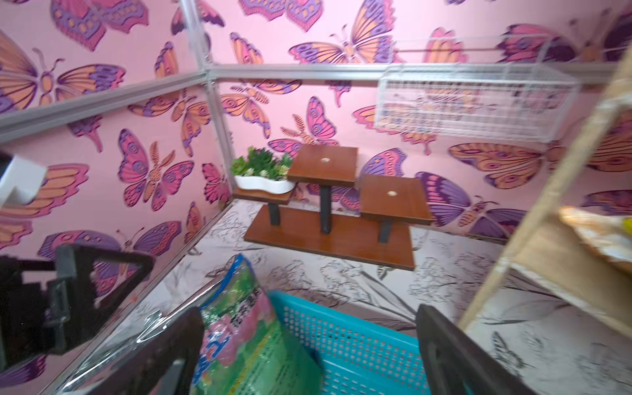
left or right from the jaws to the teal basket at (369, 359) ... Right
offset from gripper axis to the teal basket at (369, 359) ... 9.9 cm right; 31.5 cm down
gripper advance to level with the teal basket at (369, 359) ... 15.8 cm
